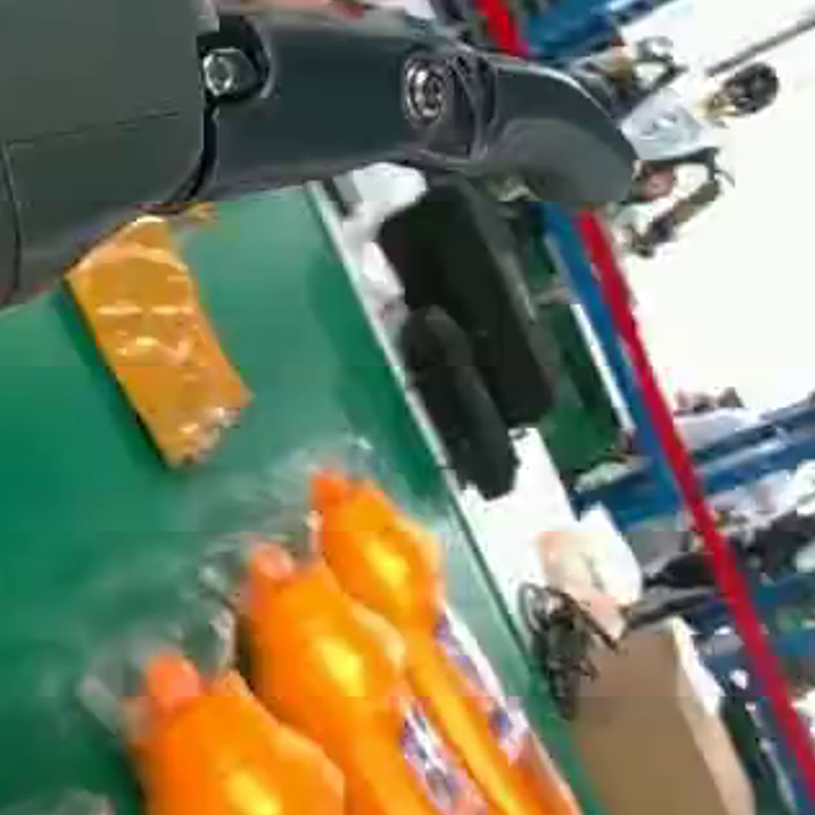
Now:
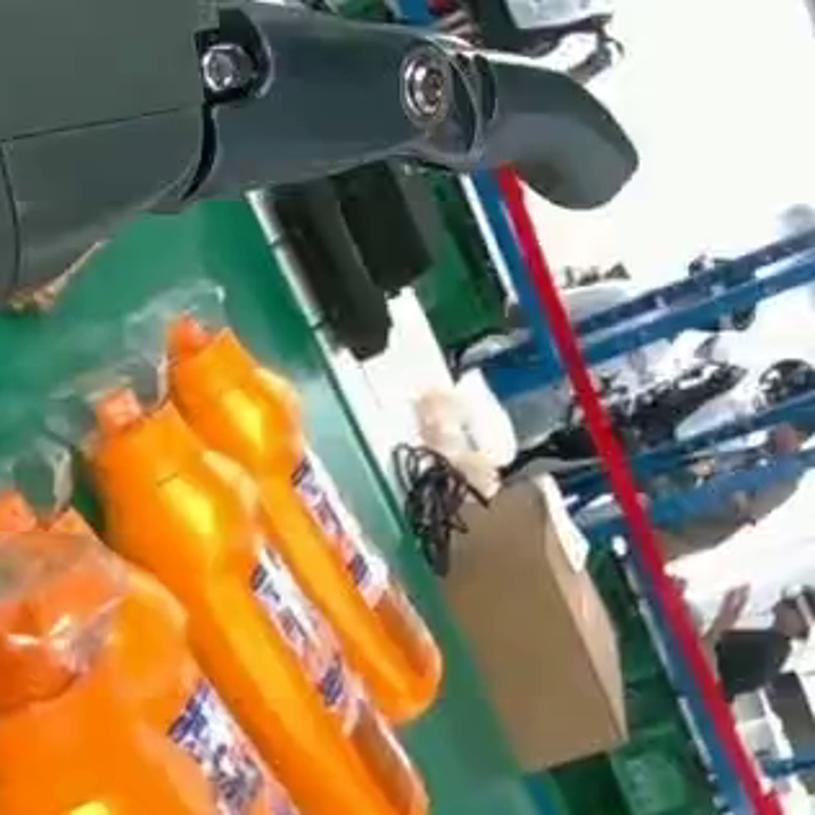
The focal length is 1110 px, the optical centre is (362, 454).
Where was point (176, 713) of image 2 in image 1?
out of view
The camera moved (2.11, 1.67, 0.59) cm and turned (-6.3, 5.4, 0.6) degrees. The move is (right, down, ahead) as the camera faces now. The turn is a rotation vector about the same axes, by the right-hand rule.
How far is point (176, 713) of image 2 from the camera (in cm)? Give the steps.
Match in image 1: out of view, so can't triangulate
Depth by eye ≈ 41.2 cm
